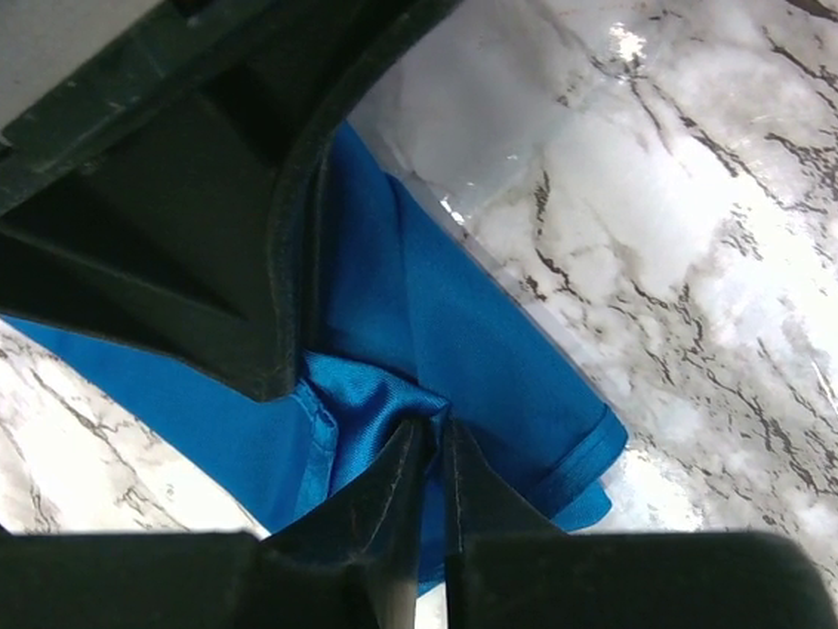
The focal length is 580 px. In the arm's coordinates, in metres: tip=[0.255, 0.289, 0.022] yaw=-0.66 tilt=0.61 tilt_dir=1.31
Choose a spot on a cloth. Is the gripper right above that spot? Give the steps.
Cloth: at (422, 339)
Where the gripper would land: (444, 421)
Offset right in the picture ~ -0.001 m
Offset up in the picture ~ 0.026 m
Picture right, in the arm's axes = (cos(yaw), sin(yaw)) = (cos(-0.66), sin(-0.66)) = (0.790, -0.613)
Picture up, in the arm's axes = (-sin(yaw), cos(yaw)) = (0.613, 0.790)
Move = offset right * picture right + offset up * picture up = -0.001 * (0.790, -0.613) + 0.026 * (0.613, 0.790) = (0.015, 0.021) m
New position = tip + move = (0.255, 0.289) + (0.015, 0.021) = (0.270, 0.310) m
Distance to move = sqrt(0.015**2 + 0.021**2) = 0.026 m
Lined up (within 0.02 m)? 0.026 >= 0.02, so no
